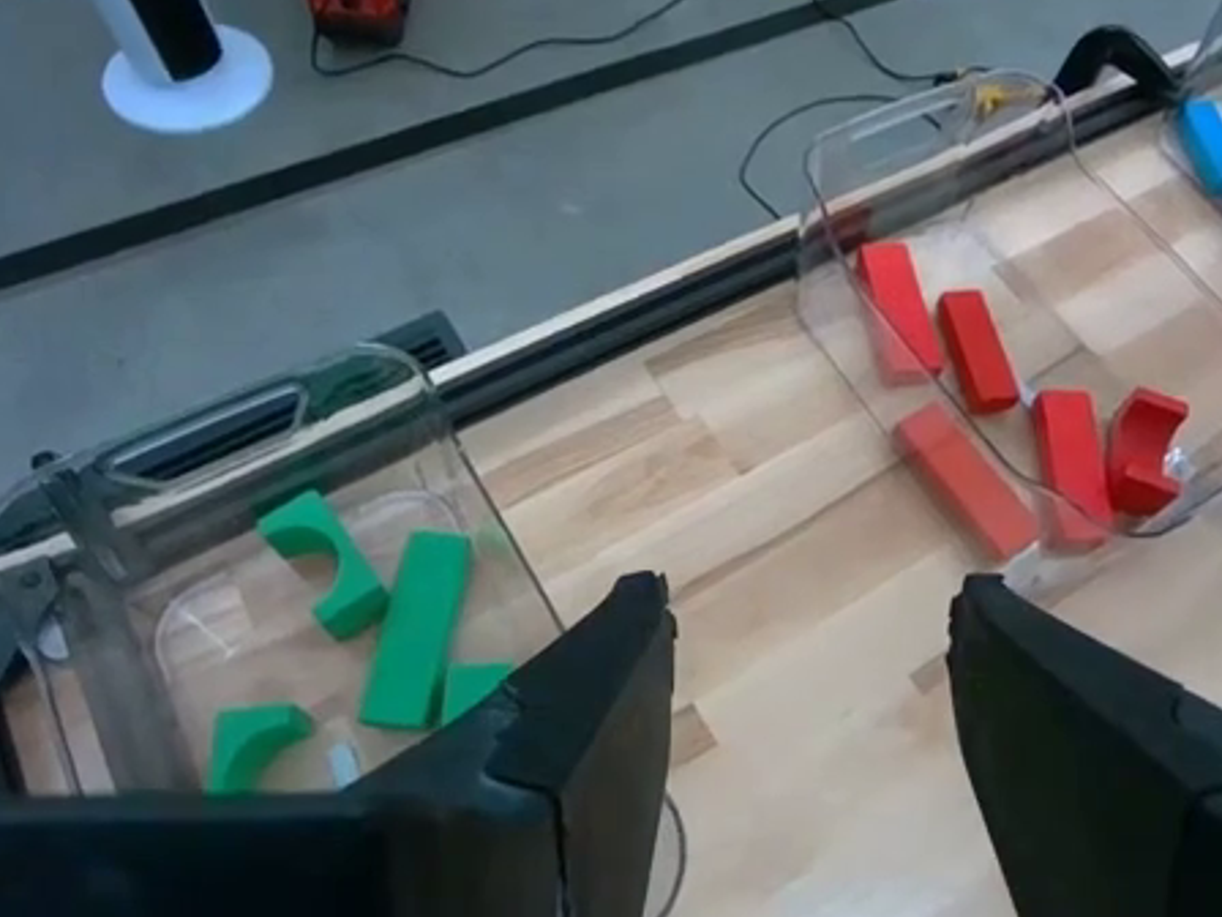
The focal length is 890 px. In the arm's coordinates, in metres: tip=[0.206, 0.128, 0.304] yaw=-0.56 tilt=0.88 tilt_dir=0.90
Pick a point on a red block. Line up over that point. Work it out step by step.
Red block: at (939, 451)
Spot straight below the gripper: (667, 868)
Gap right in the image ~ 0.136 m
Gap up in the image ~ 0.201 m
Image right, in the arm's axes = (cos(yaw), sin(yaw)) = (cos(-0.56), sin(-0.56)) = (0.847, -0.531)
Image up, in the arm's axes = (-sin(yaw), cos(yaw)) = (0.531, 0.847)
Move = gap right * image right + gap up * image up = 0.136 * (0.847, -0.531) + 0.201 * (0.531, 0.847) = (0.222, 0.098) m
Goal = tip + move = (0.206, 0.128) + (0.222, 0.098) = (0.428, 0.226) m
Length of the move = sqrt(0.222**2 + 0.098**2) = 0.243 m
Lined up to begin with (within 0.02 m)? 0.243 >= 0.02, so no
